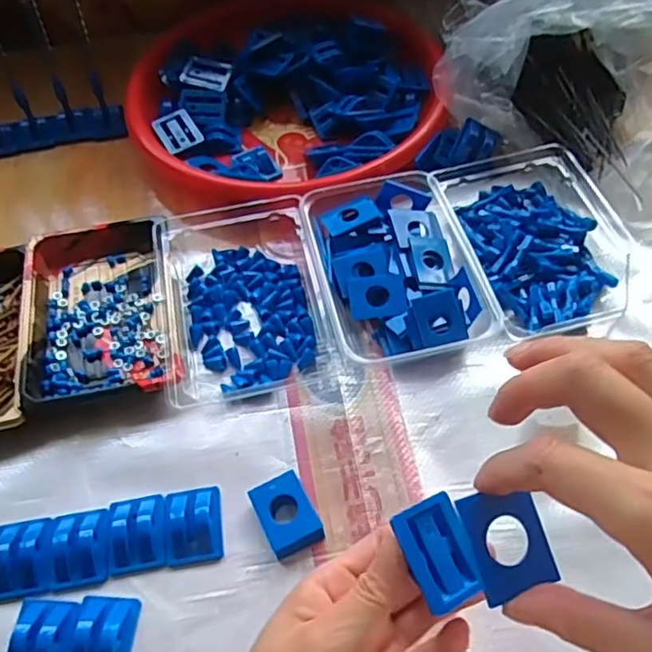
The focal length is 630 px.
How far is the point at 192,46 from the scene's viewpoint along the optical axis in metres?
0.66

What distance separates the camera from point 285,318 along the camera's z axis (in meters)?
0.47

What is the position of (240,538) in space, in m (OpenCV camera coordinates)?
(-0.053, 0.130, 0.390)

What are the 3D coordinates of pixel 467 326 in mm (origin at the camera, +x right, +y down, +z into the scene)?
(101, 0, 453)

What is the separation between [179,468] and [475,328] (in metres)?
0.23

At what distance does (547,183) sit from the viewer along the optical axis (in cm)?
53.8

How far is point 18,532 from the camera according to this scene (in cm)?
38.9

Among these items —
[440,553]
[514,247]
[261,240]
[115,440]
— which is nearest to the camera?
[440,553]

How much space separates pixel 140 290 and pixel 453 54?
0.33m

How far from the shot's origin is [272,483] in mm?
395

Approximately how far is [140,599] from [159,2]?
0.64 metres

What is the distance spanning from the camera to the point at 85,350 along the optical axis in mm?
467

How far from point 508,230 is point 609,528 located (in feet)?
1.09

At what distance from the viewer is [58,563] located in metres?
0.38

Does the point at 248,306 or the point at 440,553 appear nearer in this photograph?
the point at 440,553

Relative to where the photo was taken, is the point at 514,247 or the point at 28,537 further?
the point at 514,247

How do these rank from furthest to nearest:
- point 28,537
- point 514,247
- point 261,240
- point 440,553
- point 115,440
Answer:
point 261,240 > point 514,247 > point 115,440 > point 28,537 > point 440,553

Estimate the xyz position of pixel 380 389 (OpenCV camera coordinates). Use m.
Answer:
(0.038, 0.044, 0.442)

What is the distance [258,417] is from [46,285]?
0.21 meters

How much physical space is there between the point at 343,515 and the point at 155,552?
0.12 m

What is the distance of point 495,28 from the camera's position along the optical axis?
54.0cm

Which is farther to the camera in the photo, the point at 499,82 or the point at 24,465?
the point at 499,82

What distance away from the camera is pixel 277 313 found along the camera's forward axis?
47.4 cm
